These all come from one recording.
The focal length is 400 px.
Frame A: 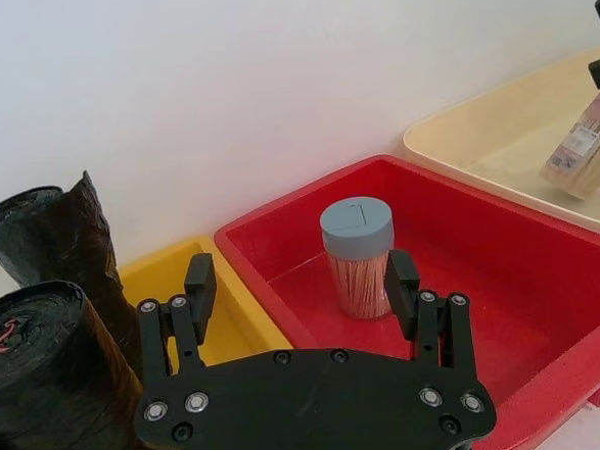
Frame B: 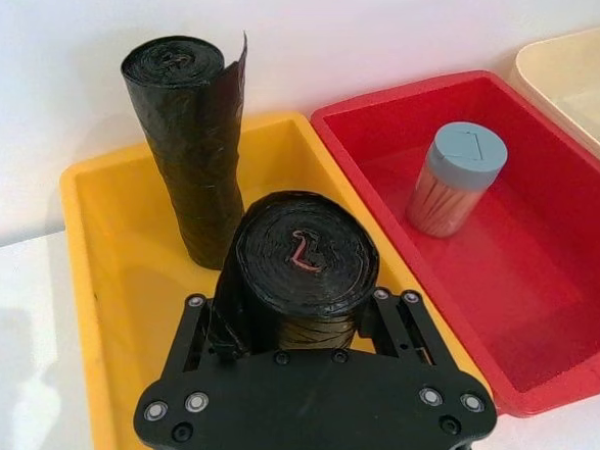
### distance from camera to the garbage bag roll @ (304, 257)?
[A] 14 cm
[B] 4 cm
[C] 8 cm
A

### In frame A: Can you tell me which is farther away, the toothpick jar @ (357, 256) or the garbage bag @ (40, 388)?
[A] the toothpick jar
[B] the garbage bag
A

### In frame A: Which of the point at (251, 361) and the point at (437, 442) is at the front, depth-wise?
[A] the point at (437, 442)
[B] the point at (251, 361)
A

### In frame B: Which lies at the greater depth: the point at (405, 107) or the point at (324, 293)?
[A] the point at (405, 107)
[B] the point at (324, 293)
A

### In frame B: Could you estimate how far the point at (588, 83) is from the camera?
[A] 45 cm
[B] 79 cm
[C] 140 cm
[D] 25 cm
A

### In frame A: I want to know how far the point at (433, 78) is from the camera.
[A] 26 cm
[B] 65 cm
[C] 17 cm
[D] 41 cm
D

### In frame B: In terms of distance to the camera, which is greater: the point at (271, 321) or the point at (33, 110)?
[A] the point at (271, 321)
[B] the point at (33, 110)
B

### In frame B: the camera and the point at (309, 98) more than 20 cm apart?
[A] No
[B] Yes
B

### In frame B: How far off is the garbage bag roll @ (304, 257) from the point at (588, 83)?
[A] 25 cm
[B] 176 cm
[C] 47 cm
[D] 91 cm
C

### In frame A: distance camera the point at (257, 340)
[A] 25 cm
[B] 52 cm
A

